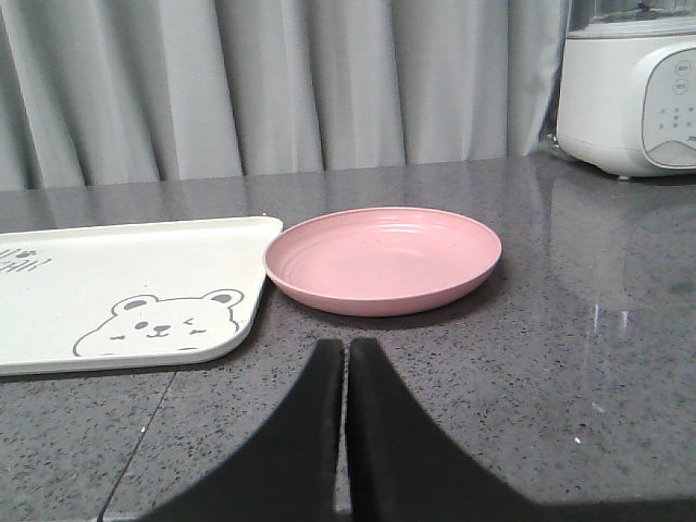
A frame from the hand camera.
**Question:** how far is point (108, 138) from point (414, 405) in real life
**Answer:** In the real scene, point (414, 405) and point (108, 138) are separated by 86.8 cm, point to point.

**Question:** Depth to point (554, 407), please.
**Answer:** In camera coordinates, point (554, 407) has a depth of 29.4 cm.

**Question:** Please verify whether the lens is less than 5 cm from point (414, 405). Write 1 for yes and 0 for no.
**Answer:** 0

